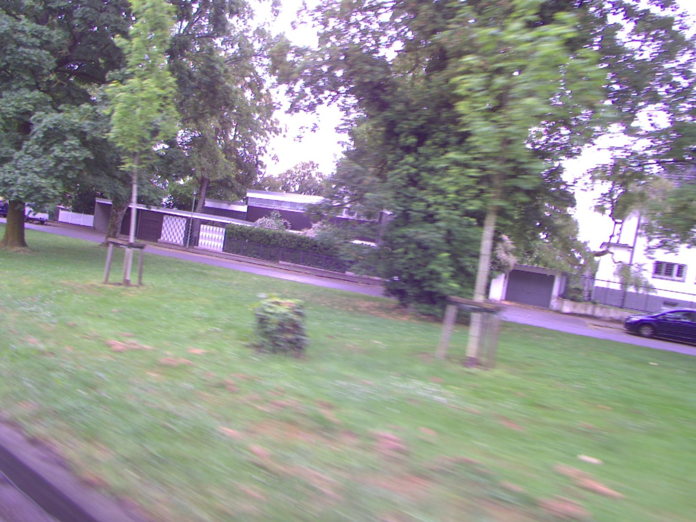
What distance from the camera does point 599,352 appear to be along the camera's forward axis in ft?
33.6

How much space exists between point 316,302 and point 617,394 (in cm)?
851

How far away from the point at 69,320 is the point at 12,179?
321 inches

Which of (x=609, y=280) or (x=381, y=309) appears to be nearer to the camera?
(x=381, y=309)

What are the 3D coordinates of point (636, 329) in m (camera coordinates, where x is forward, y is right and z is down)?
(19.54, 13.17, 2.99)

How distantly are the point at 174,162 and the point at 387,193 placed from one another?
11950 mm

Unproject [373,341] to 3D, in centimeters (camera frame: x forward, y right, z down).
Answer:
(773, 47, 141)

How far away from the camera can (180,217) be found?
47.5m

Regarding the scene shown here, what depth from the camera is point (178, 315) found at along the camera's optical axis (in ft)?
25.9

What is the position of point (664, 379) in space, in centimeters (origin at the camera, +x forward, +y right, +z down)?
(762, 565, 203)

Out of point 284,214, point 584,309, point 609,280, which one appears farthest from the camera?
point 284,214

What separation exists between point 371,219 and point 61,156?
382 inches

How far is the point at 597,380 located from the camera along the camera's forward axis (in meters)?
6.60

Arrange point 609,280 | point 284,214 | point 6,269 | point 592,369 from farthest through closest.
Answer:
point 284,214 > point 609,280 > point 6,269 > point 592,369

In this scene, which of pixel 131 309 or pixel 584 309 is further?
pixel 584 309

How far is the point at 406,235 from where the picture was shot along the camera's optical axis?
1200 cm

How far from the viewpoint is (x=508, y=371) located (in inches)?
260

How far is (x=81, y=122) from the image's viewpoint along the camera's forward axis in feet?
42.4

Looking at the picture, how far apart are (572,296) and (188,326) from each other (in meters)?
24.0

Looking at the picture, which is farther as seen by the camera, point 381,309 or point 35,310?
point 381,309

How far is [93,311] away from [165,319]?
1124mm

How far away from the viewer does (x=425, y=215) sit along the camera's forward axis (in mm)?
11620

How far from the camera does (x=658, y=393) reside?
6308mm
